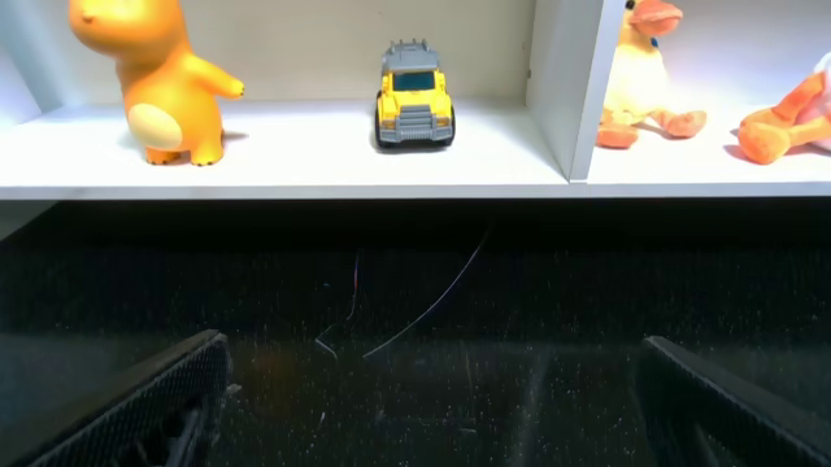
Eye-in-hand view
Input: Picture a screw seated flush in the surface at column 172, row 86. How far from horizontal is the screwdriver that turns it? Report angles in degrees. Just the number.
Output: 22
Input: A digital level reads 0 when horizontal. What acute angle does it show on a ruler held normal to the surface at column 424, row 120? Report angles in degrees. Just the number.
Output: 6
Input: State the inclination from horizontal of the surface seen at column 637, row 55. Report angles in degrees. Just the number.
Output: 53
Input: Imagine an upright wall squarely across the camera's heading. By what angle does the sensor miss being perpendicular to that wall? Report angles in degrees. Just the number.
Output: 55
